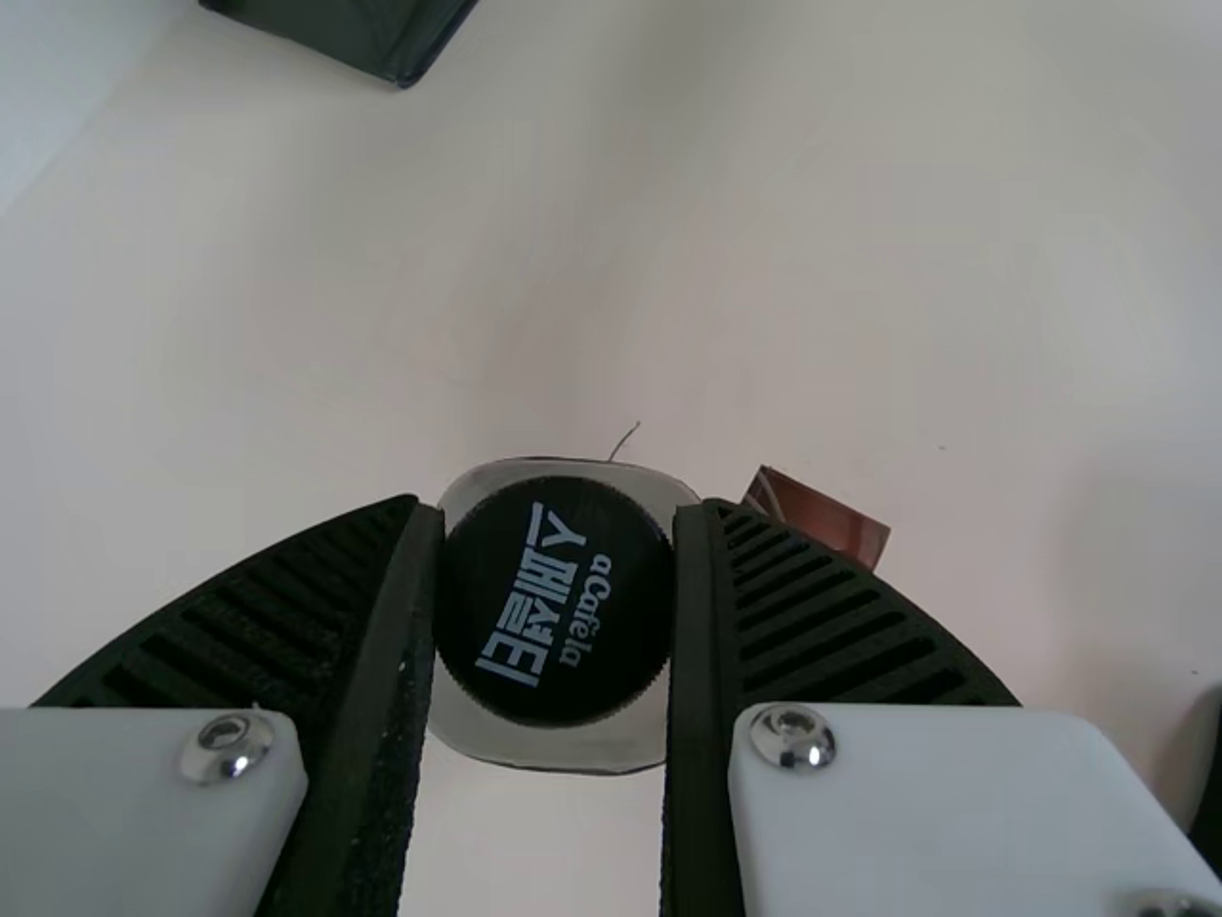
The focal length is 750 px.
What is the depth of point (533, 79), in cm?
37.5
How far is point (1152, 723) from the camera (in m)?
0.284
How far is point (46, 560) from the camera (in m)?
0.307
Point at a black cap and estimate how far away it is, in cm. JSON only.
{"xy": [558, 568], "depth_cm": 11.2}
